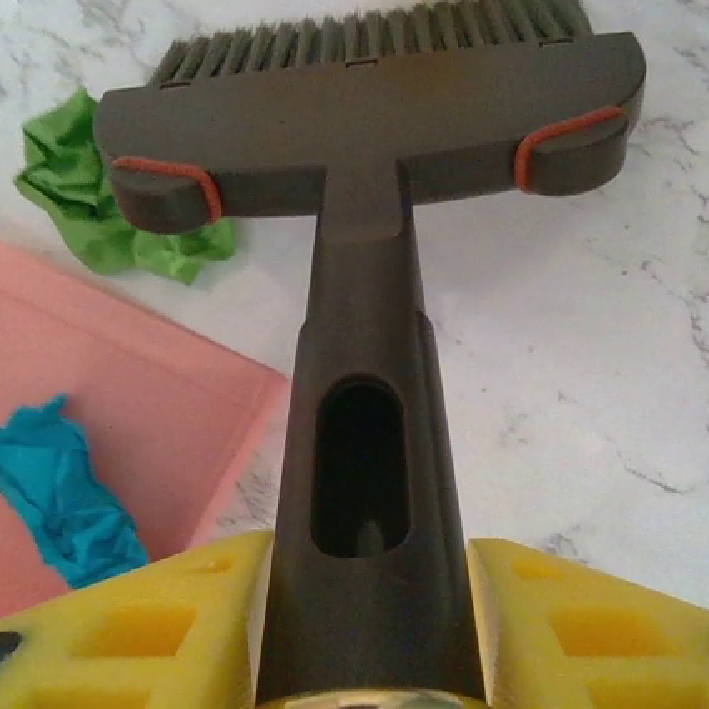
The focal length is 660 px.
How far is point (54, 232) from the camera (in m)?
0.246
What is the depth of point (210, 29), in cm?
24.6
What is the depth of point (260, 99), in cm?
16.3
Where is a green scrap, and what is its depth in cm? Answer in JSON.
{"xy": [90, 193], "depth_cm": 21.1}
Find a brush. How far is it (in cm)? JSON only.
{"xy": [371, 128], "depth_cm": 14.9}
